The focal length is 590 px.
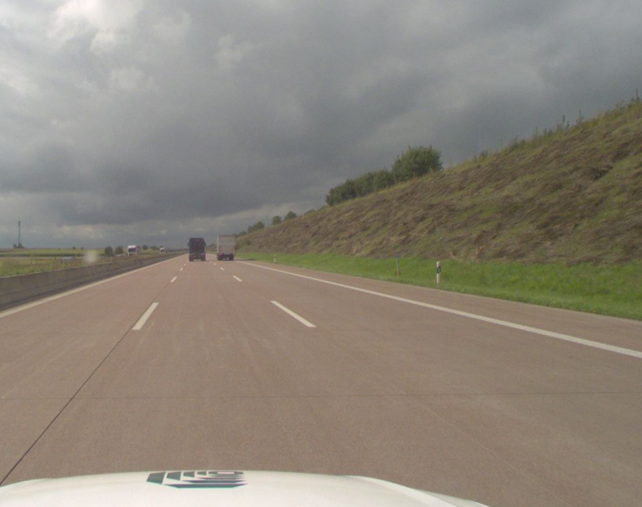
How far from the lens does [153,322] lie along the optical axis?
1223 centimetres

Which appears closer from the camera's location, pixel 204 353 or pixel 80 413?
pixel 80 413

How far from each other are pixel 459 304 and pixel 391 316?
352 cm

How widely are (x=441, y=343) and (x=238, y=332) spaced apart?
3.42m

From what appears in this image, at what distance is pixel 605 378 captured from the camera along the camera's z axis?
25.2 ft

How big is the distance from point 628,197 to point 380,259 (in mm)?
20006

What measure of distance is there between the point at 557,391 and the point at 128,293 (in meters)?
16.4

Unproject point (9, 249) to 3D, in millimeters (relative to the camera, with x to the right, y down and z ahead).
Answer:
(-10206, -128, 17485)

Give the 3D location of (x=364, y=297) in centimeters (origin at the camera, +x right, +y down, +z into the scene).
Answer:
(107, 135, 1894)

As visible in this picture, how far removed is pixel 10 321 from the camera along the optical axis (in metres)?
12.1

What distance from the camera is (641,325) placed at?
12.7m

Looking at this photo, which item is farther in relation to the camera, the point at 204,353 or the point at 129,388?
the point at 204,353

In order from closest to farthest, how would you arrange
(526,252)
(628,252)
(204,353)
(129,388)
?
1. (129,388)
2. (204,353)
3. (628,252)
4. (526,252)

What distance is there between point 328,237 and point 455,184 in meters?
23.5

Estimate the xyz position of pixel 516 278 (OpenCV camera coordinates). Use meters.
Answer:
(7.22, 0.98, 25.85)

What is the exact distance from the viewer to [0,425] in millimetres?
4694

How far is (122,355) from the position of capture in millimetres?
8184

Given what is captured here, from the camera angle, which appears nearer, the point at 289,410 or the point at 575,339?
the point at 289,410

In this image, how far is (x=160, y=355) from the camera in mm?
8339

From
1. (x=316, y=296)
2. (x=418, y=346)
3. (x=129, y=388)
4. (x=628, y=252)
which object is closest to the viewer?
(x=129, y=388)

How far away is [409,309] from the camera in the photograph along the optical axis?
15.4m

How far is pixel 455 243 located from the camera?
37.7m

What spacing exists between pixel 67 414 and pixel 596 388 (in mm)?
5560
